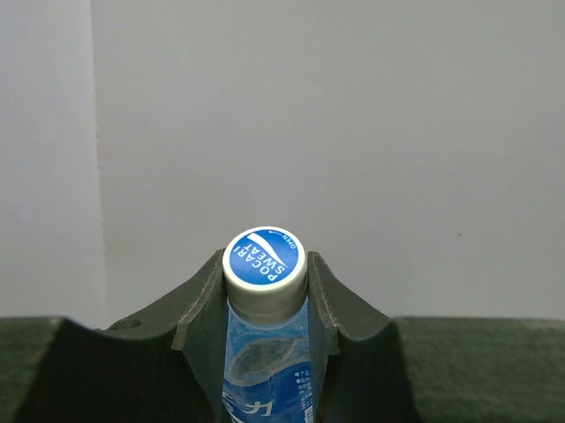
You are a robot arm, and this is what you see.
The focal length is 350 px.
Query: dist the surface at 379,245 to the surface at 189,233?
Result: 30.4 cm
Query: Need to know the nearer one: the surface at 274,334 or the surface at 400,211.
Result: The surface at 274,334
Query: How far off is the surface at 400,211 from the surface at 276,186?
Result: 18.6 cm
